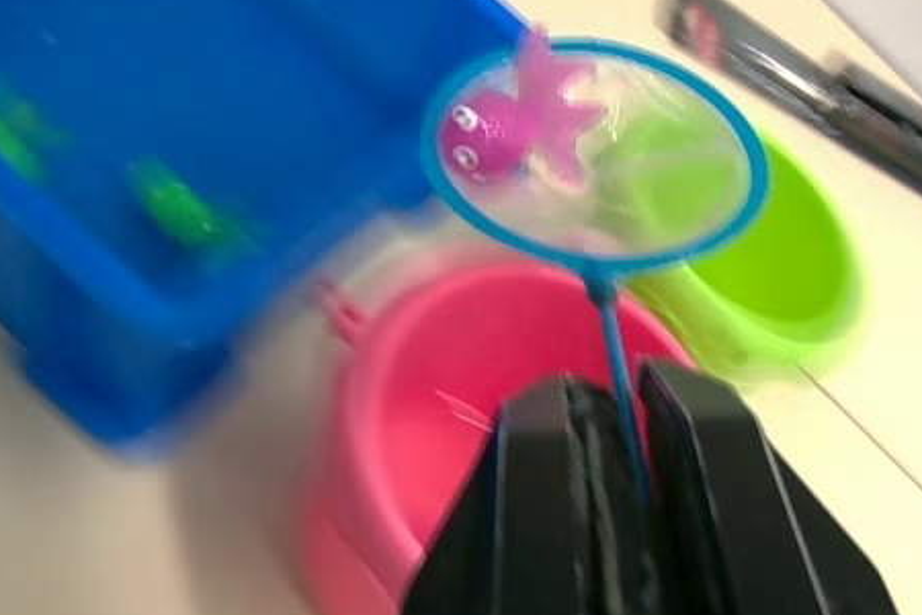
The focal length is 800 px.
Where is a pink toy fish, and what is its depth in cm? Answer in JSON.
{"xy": [494, 132], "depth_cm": 18.3}
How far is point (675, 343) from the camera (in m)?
0.24
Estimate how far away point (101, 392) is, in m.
0.24
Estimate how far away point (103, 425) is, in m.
0.24
